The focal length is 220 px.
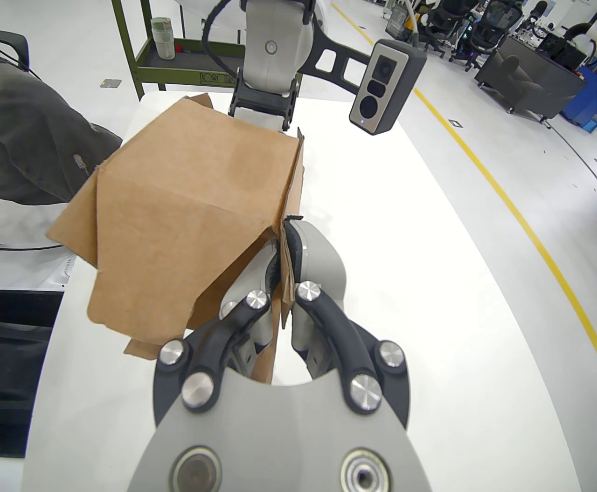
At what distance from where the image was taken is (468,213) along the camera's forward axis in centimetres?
136.0

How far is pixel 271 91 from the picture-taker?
178mm

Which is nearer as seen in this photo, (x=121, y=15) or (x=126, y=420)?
(x=126, y=420)

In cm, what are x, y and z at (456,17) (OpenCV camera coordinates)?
(247.9, -322.4, 279.7)

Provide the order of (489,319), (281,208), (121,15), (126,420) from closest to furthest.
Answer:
(281,208), (126,420), (489,319), (121,15)

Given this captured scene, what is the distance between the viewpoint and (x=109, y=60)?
1.666 metres

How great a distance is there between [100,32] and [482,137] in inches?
148.92

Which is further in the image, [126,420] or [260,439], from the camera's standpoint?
[126,420]

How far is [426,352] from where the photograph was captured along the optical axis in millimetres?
268

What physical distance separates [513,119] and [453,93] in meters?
0.821

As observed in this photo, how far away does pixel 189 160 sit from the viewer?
111 mm

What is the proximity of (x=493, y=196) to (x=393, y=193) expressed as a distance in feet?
5.610

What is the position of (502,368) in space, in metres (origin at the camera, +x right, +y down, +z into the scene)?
(0.285, 0.169, 0.266)

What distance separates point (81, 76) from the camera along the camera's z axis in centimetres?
150.9

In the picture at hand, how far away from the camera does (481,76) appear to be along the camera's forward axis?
2.758 meters

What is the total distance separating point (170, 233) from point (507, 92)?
4.118 m

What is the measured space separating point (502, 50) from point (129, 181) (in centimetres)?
440.4

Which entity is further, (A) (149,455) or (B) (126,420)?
(B) (126,420)

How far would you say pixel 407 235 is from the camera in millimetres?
358

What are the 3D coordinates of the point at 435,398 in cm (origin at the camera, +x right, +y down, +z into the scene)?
(17.3, 18.4, 24.3)

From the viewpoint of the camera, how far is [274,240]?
4.30 inches

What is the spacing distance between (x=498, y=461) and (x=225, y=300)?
37.1 centimetres

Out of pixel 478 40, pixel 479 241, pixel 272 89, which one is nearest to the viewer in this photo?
pixel 272 89
